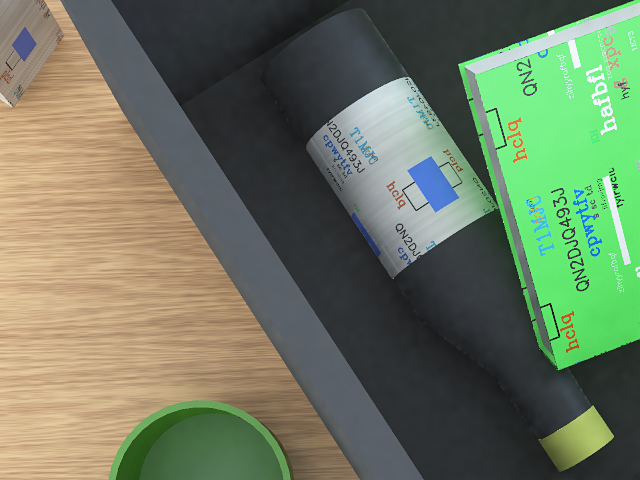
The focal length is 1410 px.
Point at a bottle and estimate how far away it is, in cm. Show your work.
Location: (425, 217)
Opposite edges: (305, 32), (587, 456)
Apparent size = √((587 − 305)² + (456 − 32)²) = 509 px
Actual size ≈ 23.1 cm
Distance = focal length × actual size ÷ apparent size = 1410 × 23.1 ÷ 509 = 64.0 cm
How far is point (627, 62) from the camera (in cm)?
58.1
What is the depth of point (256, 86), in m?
0.70
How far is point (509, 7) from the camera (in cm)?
71.2
